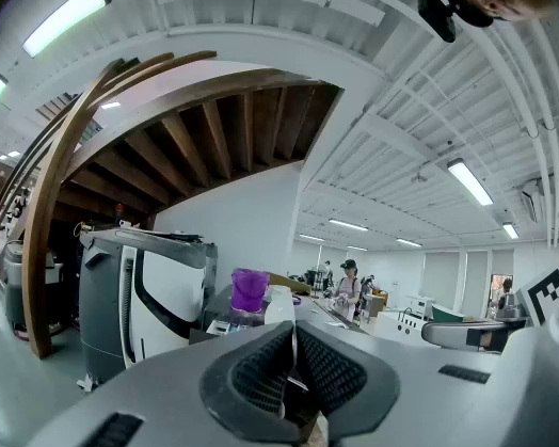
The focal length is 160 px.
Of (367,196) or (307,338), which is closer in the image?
(307,338)

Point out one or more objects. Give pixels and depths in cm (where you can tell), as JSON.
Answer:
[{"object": "white bottle", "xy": [278, 305]}, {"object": "bucket", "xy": [250, 288], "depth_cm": 61.3}]

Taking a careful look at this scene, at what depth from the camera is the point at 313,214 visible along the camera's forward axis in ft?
14.976

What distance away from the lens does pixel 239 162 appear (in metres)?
1.868

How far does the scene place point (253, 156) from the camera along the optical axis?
1.963 meters

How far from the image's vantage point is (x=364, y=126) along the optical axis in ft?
4.358

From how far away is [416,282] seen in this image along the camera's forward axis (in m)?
4.391

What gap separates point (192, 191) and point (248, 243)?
96.9 centimetres

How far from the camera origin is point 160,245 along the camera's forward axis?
67.0cm

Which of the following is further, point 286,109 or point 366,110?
point 286,109

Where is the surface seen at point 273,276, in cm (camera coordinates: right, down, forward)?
(-6.2, 52.8, 153.4)

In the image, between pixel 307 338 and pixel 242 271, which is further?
pixel 242 271

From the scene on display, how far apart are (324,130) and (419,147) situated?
1.105 m

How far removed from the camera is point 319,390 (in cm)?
6.2

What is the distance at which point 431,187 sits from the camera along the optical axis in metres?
1.990

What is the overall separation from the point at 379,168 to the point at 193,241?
8.198ft

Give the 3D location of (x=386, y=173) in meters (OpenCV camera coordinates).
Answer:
(1.624, -0.810, 2.153)

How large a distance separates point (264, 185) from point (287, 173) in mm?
379
